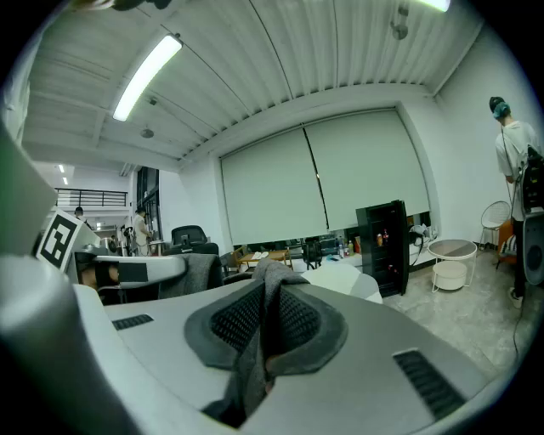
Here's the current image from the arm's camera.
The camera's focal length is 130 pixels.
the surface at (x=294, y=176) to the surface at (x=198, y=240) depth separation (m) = 0.9
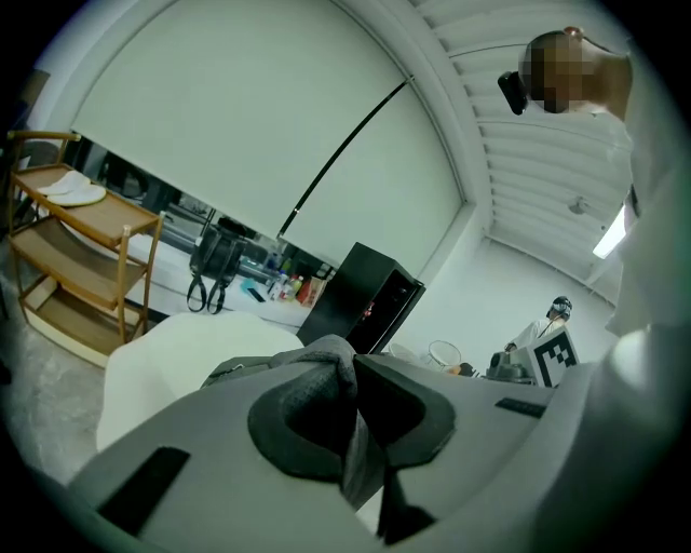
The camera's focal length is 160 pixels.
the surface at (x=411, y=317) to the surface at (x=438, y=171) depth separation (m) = 0.6
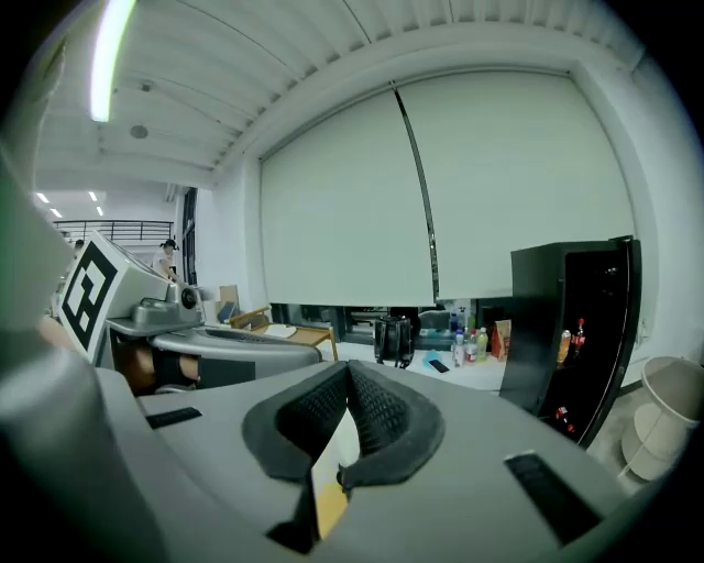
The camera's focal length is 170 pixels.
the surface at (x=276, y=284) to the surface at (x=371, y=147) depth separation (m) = 0.6
